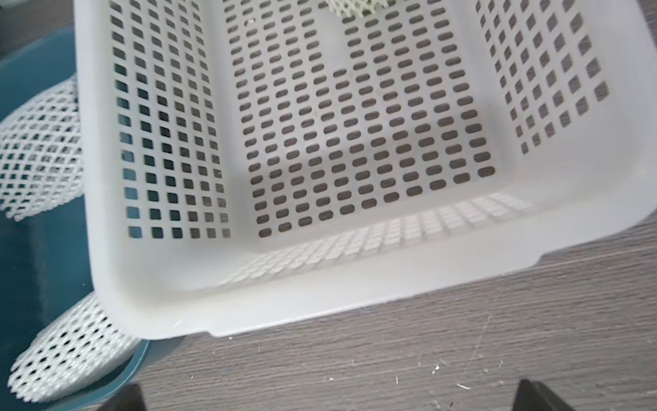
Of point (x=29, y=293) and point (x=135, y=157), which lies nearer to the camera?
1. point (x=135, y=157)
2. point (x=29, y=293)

1

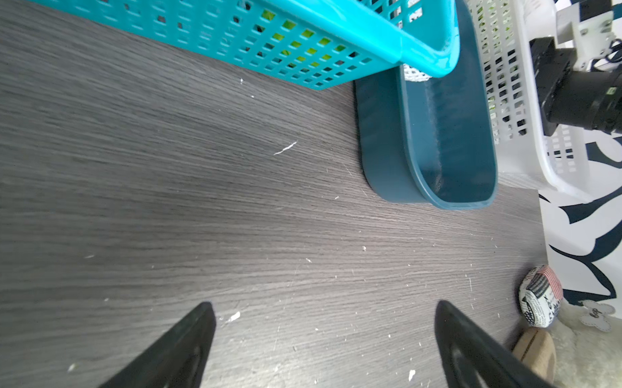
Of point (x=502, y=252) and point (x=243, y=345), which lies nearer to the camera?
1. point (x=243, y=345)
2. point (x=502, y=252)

1

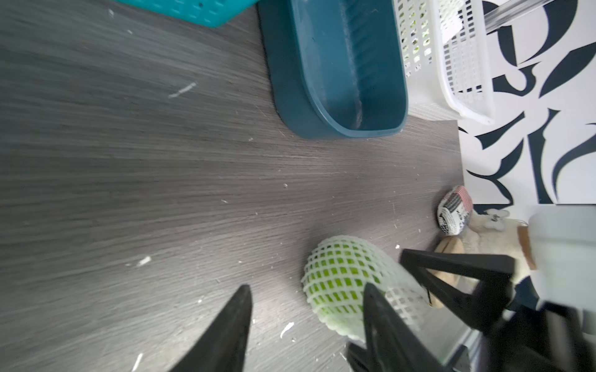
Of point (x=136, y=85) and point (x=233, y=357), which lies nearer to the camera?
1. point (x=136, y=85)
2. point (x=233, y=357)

2

